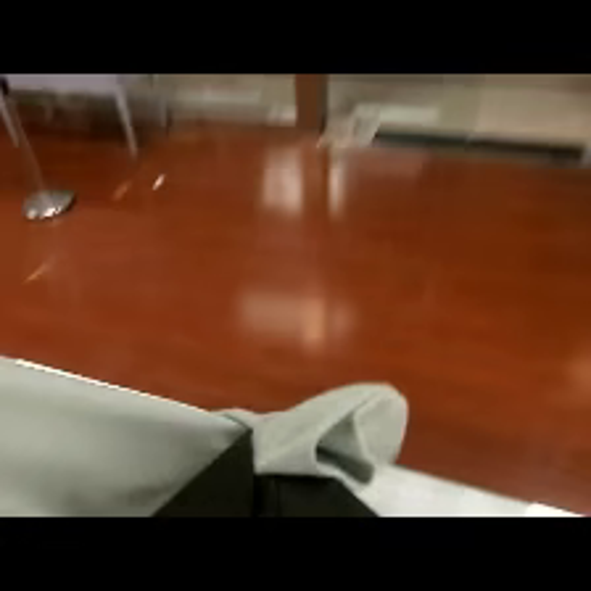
In camera coordinates, the spot at pixel (478,431) has a depth of 78.1 centimetres.
The spot at pixel (434,407) sits 81.2 centimetres from the camera.
As for the spot at pixel (431,449) and the spot at pixel (339,130), the farther away is the spot at pixel (339,130).
Looking through the camera, the spot at pixel (568,455) is about 74.2 centimetres away.
The estimated distance from the spot at pixel (568,455) to the spot at pixel (587,418) is 6.6 centimetres.
The distance from the camera to the spot at pixel (587,418) is 77.5 centimetres.
From the viewpoint of this photo, the spot at pixel (568,394) is 80.5 centimetres away.
